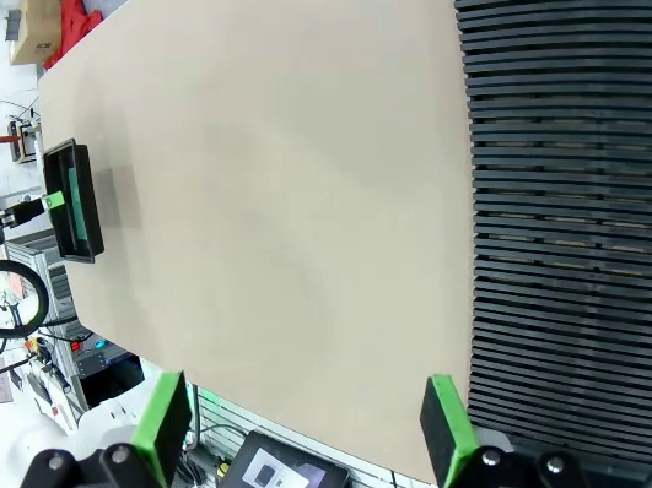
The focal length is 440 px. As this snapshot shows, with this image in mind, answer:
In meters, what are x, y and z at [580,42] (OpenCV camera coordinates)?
(0.158, -0.125, 0.220)

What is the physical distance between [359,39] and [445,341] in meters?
0.263

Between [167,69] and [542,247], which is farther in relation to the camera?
[167,69]

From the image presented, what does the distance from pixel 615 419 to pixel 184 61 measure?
0.559 m

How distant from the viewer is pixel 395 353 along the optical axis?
0.393 meters

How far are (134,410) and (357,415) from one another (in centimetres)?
66.0

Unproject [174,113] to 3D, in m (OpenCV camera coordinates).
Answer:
(-0.186, -0.164, 0.509)

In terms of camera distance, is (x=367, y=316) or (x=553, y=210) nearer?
(x=553, y=210)

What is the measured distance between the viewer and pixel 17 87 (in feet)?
8.877

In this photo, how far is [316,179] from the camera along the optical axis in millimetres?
402

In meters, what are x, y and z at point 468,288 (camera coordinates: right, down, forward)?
(0.113, 0.035, 0.335)

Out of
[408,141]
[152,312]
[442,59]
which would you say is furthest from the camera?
[152,312]

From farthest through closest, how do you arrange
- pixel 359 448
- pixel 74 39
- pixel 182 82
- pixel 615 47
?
pixel 74 39
pixel 182 82
pixel 359 448
pixel 615 47

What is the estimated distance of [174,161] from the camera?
531 mm

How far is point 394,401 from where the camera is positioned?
407mm

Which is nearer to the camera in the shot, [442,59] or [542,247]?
[542,247]

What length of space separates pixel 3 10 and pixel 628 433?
13.164 ft

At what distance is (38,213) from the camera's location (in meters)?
0.588

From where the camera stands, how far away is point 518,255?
283 mm

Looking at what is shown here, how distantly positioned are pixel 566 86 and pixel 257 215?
0.326 metres

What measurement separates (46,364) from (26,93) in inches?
89.76

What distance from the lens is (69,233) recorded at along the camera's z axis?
2.167 ft

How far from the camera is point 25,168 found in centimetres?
275.3
